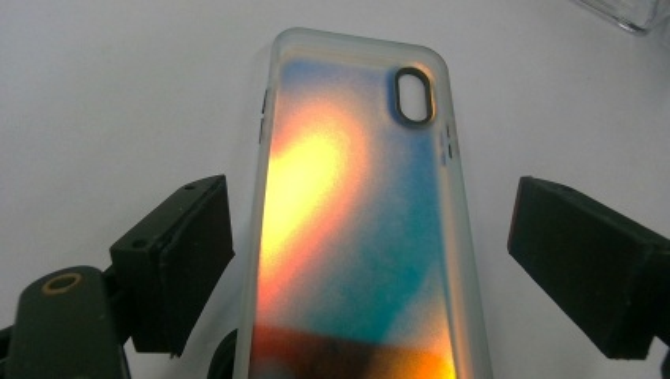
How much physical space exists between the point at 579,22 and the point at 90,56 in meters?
0.23

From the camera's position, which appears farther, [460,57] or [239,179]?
[460,57]

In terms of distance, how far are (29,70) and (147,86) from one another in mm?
43

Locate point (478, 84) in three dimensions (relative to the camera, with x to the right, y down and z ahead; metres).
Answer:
(0.065, -0.048, 0.156)

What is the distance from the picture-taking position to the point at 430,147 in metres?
0.14

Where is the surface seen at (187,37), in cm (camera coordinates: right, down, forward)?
(-6.2, -6.4, 14.3)

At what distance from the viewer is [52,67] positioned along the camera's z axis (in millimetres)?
131

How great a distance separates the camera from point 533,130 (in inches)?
5.97

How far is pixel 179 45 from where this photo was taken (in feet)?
0.47

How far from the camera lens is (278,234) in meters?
0.10

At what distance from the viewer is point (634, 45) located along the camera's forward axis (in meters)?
0.18

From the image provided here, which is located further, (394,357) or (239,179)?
(239,179)

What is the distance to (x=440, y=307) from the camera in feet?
0.33

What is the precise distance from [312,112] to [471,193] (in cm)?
7.2

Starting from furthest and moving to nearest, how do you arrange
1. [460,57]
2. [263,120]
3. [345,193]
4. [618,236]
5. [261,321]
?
[460,57], [263,120], [345,193], [261,321], [618,236]

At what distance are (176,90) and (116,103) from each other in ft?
0.07

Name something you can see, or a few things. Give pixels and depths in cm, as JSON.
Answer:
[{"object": "case", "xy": [356, 237], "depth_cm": 10.6}]

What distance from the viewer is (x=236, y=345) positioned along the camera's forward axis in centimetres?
9.0
